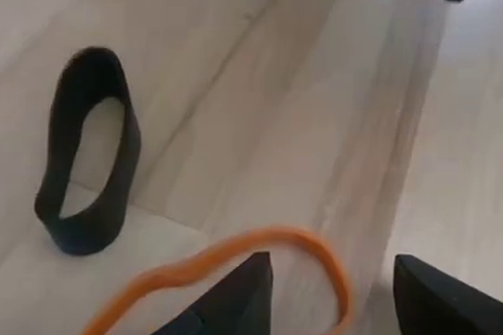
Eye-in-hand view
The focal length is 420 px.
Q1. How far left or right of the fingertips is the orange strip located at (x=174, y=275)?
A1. 0.041 metres left.

